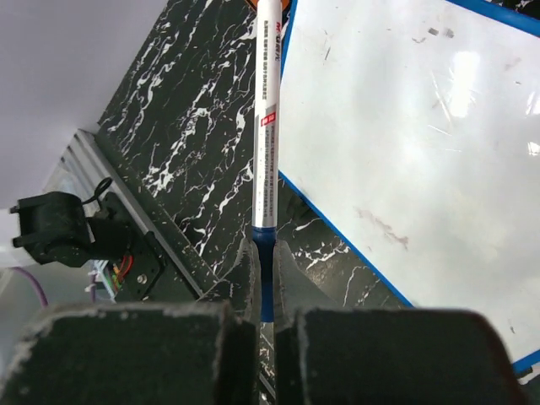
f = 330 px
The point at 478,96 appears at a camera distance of 18.7 cm.
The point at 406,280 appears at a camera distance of 27.4 cm.
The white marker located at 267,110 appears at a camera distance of 13.4 cm.
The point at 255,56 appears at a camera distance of 45.8 cm.
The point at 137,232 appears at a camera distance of 50.9 cm.
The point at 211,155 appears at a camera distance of 46.8 cm.
